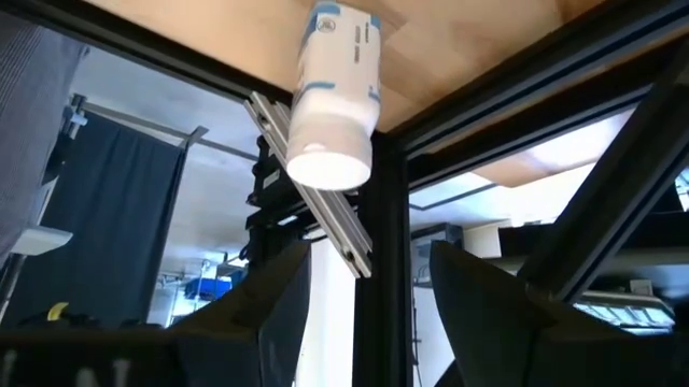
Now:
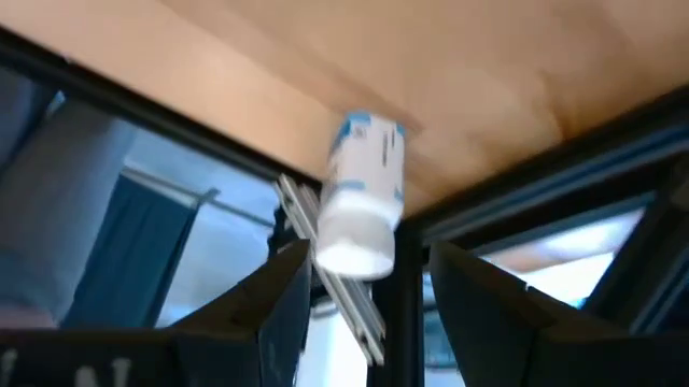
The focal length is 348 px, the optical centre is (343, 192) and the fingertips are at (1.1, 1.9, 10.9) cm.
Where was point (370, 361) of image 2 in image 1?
[357, 275]
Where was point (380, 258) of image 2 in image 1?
[356, 165]
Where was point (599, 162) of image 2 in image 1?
[600, 48]
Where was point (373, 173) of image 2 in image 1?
[344, 72]
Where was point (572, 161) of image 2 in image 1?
[571, 49]
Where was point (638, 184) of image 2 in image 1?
[637, 78]
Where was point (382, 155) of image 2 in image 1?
[354, 50]
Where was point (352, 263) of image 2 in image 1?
[327, 173]
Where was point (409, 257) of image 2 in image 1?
[395, 175]
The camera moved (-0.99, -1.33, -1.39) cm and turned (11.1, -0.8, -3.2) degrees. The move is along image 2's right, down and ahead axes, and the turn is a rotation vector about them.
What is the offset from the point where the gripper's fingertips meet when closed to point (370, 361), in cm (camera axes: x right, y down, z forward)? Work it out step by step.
Same point in image 1: (357, 275)
Lens distortion: small
Without the rotation = (357, 275) rotated by (-11.1, 0.8, 3.2) degrees = (356, 352)
Disparity in x = 356 - 370 = -14 px
Pixels from centre = 356 - 343 = 13 px
Depth = (focal length * move right - pixels from centre * move ahead) / disparity = (348 * (-0.99) - 13 * (-1.39)) / (-14) = (-344.52 - (-18.07)) / (-14) = -326.45 / (-14) = 23.3 cm
Right of the camera ≈ 1.9 cm
Down from the camera ≈ 11.5 cm
From the fingertips = (right, down, depth) - fingertips = (1.9, 11.5, 23.3) - (1.1, 1.9, 10.9) = (0.8, 9.6, 12.4) cm
If I closed now, would that point be between the fingertips? no
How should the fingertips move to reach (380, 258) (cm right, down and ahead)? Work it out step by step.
Same point in image 1: (356, 165)
Lens distortion: small
Without the rotation = (356, 165) rotated by (-11.1, 0.8, 3.2) degrees = (361, 234)
Disparity in y = 234 - 258 = -24 px
Pixels from centre = 234 - 192 = 42 px
Depth = (focal length * move down - pixels from centre * move ahead) / disparity = (348 * (-1.33) - 42 * (-1.39)) / (-24) = (-462.84 - (-58.38)) / (-24) = -404.46 / (-24) = 16.9 cm
Right of the camera = (x - centre x) * depth / focal length = (380 - 343) * 16.9 / 348 = 1.8 cm
Down from the camera = (y - centre y) * depth / focal length = (258 - 192) * 16.9 / 348 = 3.2 cm
From the fingertips = (right, down, depth) - fingertips = (1.8, 3.2, 16.9) - (1.1, 1.9, 10.9) = (0.7, 1.3, 6.0) cm
If I closed now, would that point be between the fingertips? no
